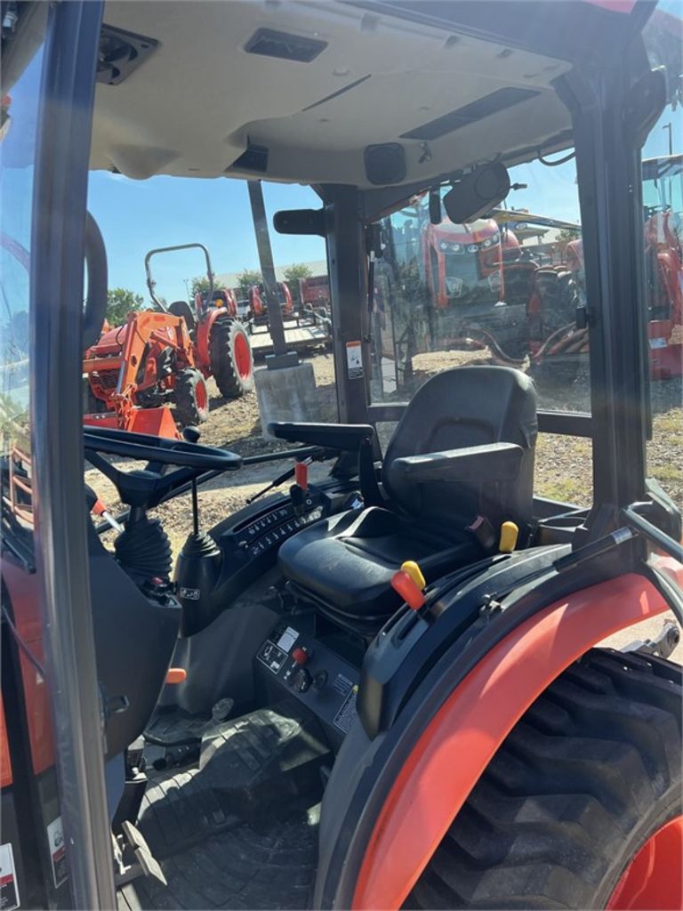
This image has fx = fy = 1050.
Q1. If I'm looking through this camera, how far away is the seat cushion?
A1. 8.1 ft

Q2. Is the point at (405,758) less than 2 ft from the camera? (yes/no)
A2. No

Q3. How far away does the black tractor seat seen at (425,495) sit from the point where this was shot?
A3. 8.8 ft

